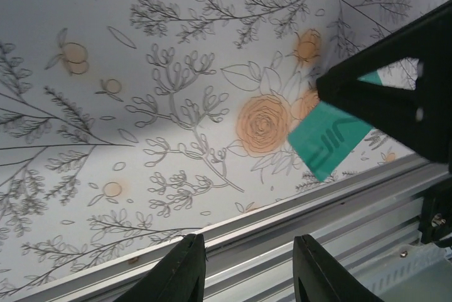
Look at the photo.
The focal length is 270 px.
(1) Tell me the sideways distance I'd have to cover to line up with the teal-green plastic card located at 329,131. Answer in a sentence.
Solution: It comes to 0.058 m to the right.
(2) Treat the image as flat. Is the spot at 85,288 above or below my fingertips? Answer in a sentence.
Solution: In the image, the spot at 85,288 is below the fingertips.
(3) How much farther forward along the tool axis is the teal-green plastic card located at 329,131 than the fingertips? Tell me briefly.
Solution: 0.115 m or so.
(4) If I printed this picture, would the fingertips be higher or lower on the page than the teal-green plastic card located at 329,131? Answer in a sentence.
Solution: In the picture, the fingertips appear lower than the teal-green plastic card located at 329,131.
